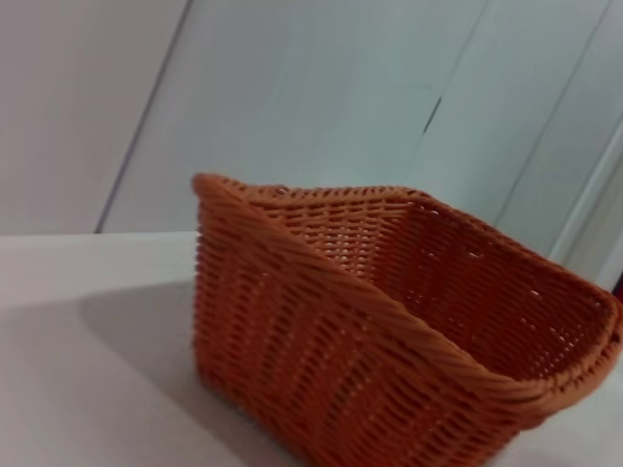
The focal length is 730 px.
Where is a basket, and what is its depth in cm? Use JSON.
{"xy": [375, 323], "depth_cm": 29.1}
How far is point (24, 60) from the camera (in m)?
0.383
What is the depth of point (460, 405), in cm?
27.9
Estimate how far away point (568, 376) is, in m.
0.326
